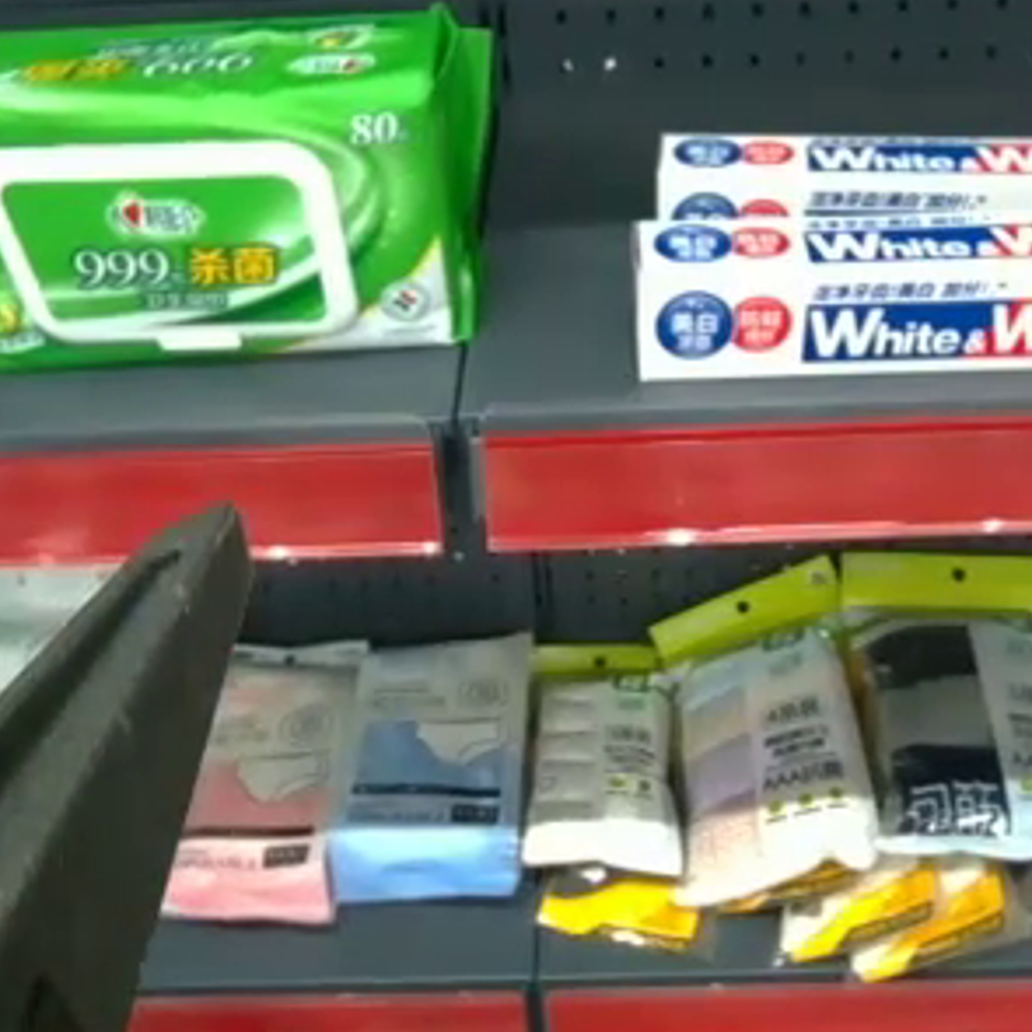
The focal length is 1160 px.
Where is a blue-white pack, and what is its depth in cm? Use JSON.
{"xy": [425, 844], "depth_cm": 74.7}
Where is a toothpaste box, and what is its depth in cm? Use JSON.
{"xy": [851, 292], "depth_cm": 39.5}
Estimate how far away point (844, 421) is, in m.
0.406
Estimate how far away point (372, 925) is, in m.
0.742
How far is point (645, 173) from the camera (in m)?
0.547
